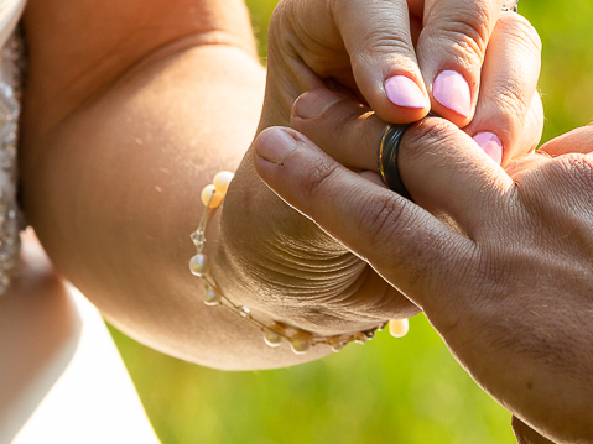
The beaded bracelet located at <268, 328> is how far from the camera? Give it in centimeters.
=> That's 66.1 cm.
